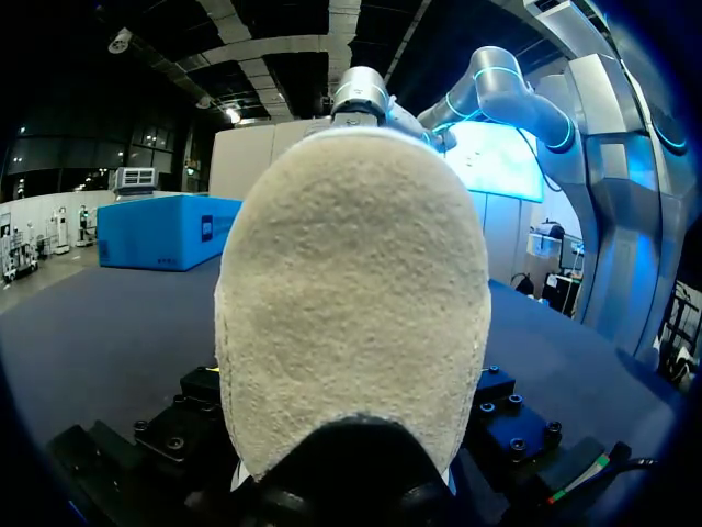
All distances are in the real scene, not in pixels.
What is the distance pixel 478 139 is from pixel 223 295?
2.150 m

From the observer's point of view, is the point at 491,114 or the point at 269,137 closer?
the point at 491,114

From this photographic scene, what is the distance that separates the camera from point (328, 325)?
0.147ft

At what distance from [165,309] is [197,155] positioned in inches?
250.53

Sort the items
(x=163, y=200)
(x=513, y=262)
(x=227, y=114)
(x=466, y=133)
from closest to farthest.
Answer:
(x=163, y=200)
(x=466, y=133)
(x=513, y=262)
(x=227, y=114)

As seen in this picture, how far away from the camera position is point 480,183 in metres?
1.595

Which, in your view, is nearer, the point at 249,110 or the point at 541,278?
the point at 541,278

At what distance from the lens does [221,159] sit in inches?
88.14

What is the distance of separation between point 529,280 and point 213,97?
23.426 ft

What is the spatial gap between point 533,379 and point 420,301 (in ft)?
0.603

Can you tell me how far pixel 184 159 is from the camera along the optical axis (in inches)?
168.47

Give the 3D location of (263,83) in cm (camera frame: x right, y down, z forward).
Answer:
(-187.0, -403.7, 361.8)

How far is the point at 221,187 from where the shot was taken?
7.570 feet

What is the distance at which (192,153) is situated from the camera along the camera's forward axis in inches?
173.16

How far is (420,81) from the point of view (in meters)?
3.148

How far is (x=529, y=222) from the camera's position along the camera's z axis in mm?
2280

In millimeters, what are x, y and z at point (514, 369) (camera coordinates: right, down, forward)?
(143, 87, 149)

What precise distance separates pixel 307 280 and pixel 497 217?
2.668 m

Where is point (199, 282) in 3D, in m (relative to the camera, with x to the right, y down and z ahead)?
(-0.234, 0.022, 0.307)

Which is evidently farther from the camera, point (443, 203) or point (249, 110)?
point (249, 110)

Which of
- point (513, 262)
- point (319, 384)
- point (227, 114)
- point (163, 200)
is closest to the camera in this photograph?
point (319, 384)

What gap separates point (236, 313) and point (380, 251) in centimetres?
3.4

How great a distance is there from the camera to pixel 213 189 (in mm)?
2313
